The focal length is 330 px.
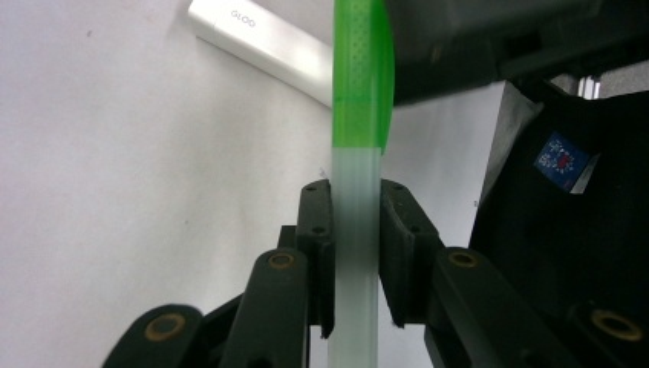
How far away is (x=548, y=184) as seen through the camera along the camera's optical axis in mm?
325

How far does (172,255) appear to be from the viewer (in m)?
0.147

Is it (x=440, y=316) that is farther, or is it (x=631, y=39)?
(x=631, y=39)

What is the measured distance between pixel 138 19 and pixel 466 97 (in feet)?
0.556

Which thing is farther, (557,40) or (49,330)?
(49,330)

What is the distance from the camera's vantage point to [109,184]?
14.2 centimetres

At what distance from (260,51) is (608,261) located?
31.4 cm

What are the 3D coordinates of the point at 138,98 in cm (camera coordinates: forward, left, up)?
(14.6, 8.2, 3.8)

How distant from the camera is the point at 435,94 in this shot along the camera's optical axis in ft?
0.384

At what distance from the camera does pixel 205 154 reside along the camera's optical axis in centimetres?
15.2

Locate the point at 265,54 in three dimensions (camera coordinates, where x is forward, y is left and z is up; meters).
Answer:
(0.141, 0.025, 0.055)

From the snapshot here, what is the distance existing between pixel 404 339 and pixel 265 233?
92 mm

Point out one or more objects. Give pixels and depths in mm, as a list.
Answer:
- white glue tube [260,46]: 139 mm

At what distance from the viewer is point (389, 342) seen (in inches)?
6.71

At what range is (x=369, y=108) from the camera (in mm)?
87

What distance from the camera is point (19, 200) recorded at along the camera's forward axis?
5.26 inches

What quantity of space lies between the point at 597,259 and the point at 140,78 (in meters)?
0.354

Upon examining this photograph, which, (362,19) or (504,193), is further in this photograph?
(504,193)
